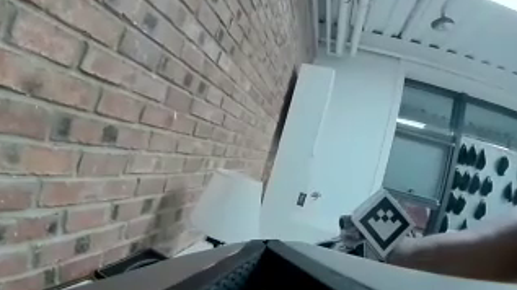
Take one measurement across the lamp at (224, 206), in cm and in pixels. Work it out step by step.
Physical span ≈ 18.5 cm
Edges: (197, 205), (260, 209)
Apparent span = √((260 - 197)² + (209 - 205)²) = 63 px
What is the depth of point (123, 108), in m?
0.456
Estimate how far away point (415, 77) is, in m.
3.060
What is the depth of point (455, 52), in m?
2.655
